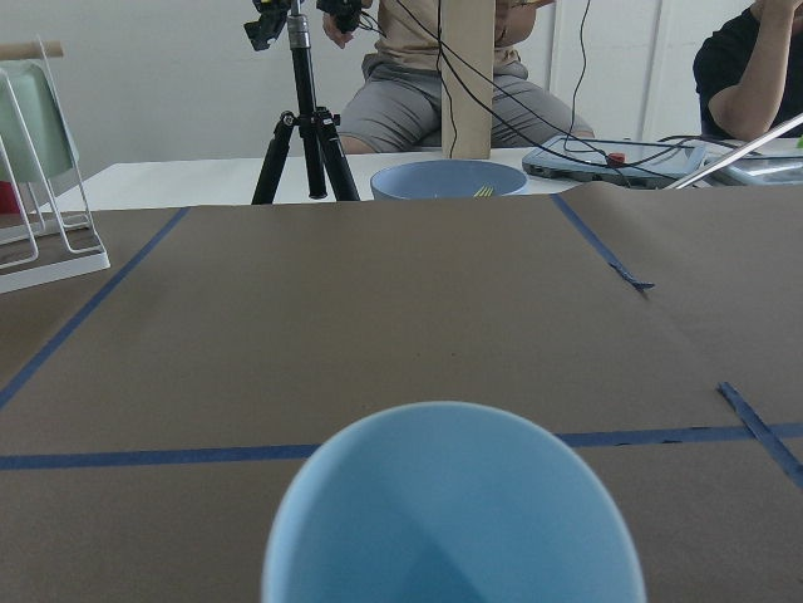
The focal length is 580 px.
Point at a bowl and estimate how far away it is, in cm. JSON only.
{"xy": [439, 179], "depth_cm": 80.8}
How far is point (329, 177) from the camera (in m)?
0.680
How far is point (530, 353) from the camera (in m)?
0.359
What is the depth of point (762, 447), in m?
0.278
